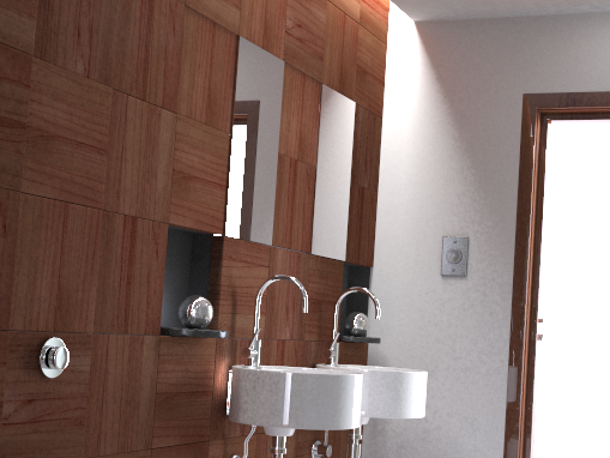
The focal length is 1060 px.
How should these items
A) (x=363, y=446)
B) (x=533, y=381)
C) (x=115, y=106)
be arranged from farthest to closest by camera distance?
(x=115, y=106) → (x=363, y=446) → (x=533, y=381)

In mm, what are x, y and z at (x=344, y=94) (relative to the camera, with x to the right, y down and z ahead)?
(69, -232, 1834)

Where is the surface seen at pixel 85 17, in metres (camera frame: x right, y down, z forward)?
(-0.42, -0.41, 2.09)

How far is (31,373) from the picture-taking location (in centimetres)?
205

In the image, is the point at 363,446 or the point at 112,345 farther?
the point at 112,345

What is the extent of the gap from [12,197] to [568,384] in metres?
1.14

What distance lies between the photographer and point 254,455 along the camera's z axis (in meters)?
1.83

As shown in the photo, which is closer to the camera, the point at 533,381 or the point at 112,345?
the point at 533,381

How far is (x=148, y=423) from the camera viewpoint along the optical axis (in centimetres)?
193

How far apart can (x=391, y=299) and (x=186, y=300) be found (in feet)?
1.29

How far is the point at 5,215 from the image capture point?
6.96 ft

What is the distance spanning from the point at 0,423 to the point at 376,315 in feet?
2.62

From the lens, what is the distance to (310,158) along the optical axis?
1.85m

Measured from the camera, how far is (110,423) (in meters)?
1.96

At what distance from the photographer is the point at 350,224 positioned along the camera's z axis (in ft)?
5.91

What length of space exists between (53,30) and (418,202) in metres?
0.84

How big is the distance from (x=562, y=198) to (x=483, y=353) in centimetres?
28

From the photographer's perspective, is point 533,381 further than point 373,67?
No

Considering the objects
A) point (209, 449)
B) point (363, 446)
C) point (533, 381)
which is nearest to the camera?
point (533, 381)

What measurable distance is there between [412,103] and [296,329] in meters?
0.43

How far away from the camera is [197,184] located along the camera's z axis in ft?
6.37

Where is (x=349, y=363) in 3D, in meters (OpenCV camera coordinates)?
(0.07, 0.23, 1.77)

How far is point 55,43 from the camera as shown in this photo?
6.93ft
